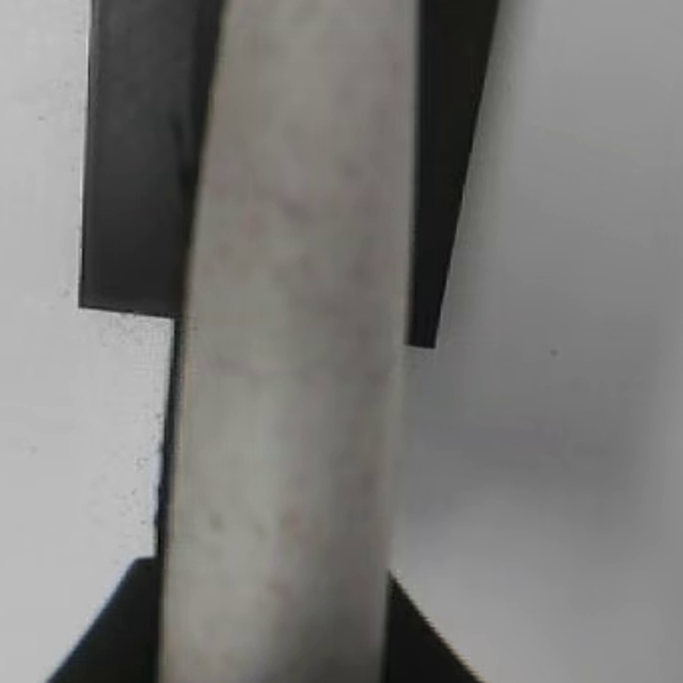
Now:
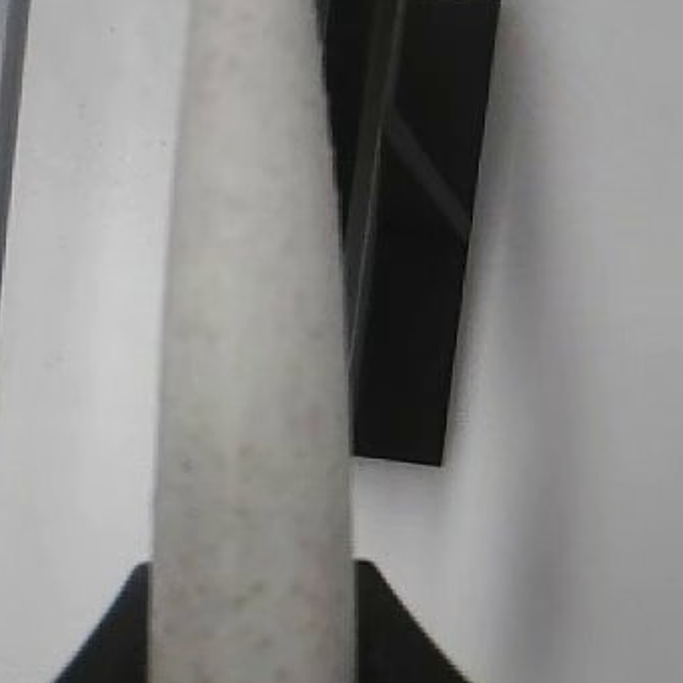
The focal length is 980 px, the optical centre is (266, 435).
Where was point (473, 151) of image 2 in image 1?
out of view
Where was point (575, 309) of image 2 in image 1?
out of view
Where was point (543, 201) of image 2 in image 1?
out of view
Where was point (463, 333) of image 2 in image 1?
[500, 130]
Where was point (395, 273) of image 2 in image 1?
hidden
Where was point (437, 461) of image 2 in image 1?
[442, 340]
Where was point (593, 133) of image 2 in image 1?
out of view
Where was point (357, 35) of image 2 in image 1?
out of view
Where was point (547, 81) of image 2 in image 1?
out of view
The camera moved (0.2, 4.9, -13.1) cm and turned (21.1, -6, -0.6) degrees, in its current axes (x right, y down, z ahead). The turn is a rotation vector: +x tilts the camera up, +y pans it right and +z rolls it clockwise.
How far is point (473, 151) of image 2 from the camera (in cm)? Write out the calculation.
In image 1: out of view, so can't triangulate
Depth ~ 33.4 cm
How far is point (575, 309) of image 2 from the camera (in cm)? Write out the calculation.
In image 1: out of view, so can't triangulate
Depth ~ 33.3 cm
